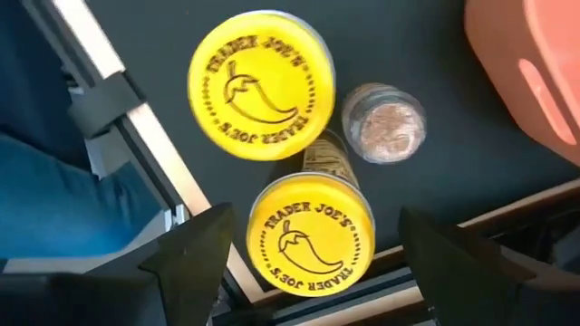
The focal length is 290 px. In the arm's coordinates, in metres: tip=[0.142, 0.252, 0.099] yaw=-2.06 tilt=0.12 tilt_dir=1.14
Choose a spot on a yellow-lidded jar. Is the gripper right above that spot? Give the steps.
Yellow-lidded jar: at (311, 234)
Where the gripper would land: (319, 214)
Gap right in the image ≈ -0.003 m
Gap up in the image ≈ -0.006 m
Image right, in the arm's axes = (cos(yaw), sin(yaw)) = (cos(-2.06), sin(-2.06)) = (-0.470, -0.883)
Image up, in the arm's axes = (-sin(yaw), cos(yaw)) = (0.883, -0.470)
Move = gap right × image right + gap up × image up = -0.003 × (-0.470, -0.883) + (-0.006) × (0.883, -0.470) = (-0.004, 0.005) m
Target = tip + move = (0.142, 0.252) + (-0.004, 0.005) = (0.138, 0.257) m
Length of the move = √((-0.004)² + 0.005²) = 0.006 m
Lined up (within 0.02 m)? 0.006 < 0.02, so yes
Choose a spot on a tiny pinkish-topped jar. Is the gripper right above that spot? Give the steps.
Tiny pinkish-topped jar: at (385, 122)
Where the gripper would land: (319, 214)
Gap right in the image ≈ 0.030 m
Gap up in the image ≈ 0.025 m
Image right, in the arm's axes = (cos(yaw), sin(yaw)) = (cos(-2.06), sin(-2.06)) = (-0.470, -0.883)
Image up, in the arm's axes = (-sin(yaw), cos(yaw)) = (0.883, -0.470)
Move = gap right × image right + gap up × image up = 0.030 × (-0.470, -0.883) + 0.025 × (0.883, -0.470) = (0.008, -0.038) m
Target = tip + move = (0.142, 0.252) + (0.008, -0.038) = (0.150, 0.214) m
Length of the move = √(0.008² + (-0.038)²) = 0.039 m
Lined up (within 0.02 m)? 0.039 ≥ 0.02, so no
